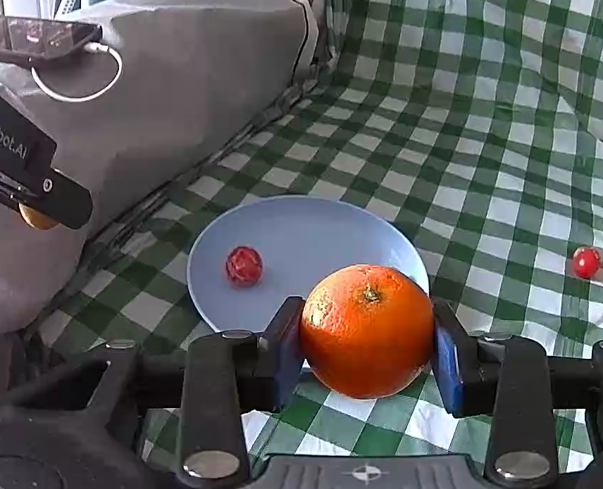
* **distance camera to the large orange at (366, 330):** 4.6 inches
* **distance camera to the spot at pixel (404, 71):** 28.4 inches
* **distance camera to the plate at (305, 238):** 19.1 inches
